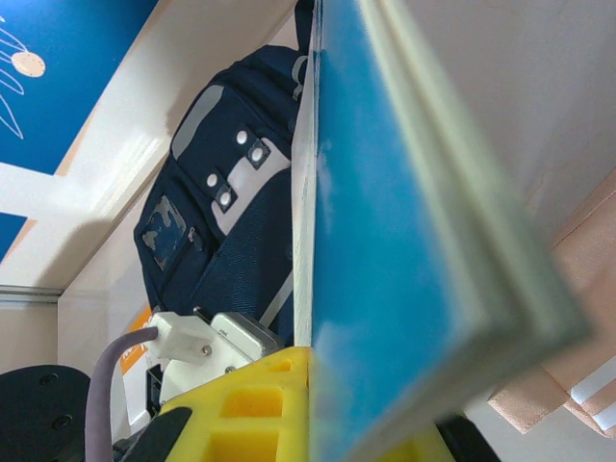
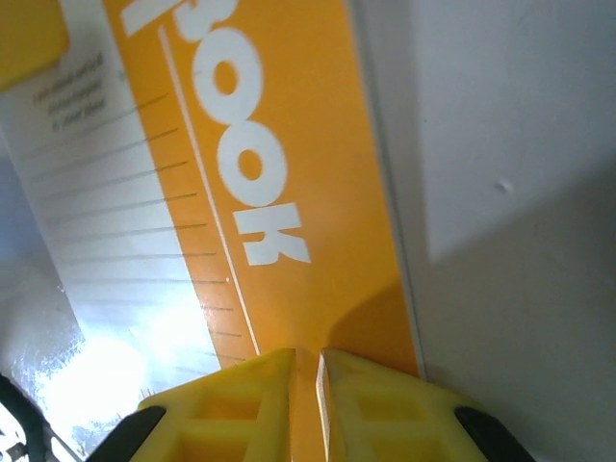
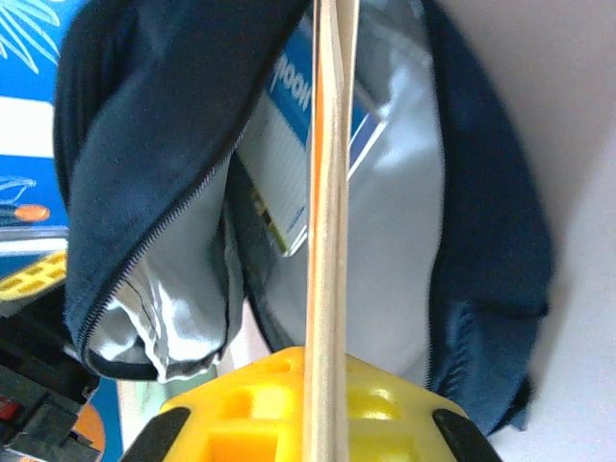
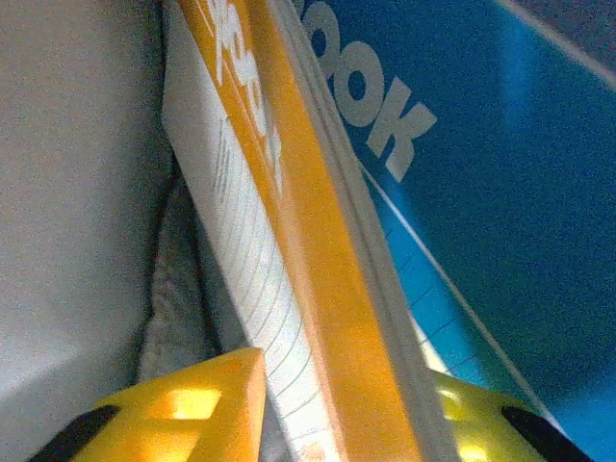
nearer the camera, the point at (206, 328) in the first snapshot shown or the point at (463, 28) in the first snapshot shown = The point at (206, 328) in the first snapshot shown
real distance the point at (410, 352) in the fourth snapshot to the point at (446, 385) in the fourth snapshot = 0.6 in
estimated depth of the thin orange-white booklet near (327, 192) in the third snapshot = 2.8 in
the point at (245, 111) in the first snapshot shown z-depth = 16.2 in
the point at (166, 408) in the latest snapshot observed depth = 2.7 in
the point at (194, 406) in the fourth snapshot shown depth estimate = 2.9 in
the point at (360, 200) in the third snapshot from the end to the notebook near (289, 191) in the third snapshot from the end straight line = 0.6 in
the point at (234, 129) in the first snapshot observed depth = 16.4 in
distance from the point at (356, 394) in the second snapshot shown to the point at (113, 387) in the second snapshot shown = 5.3 in
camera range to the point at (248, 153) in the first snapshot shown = 15.6 in
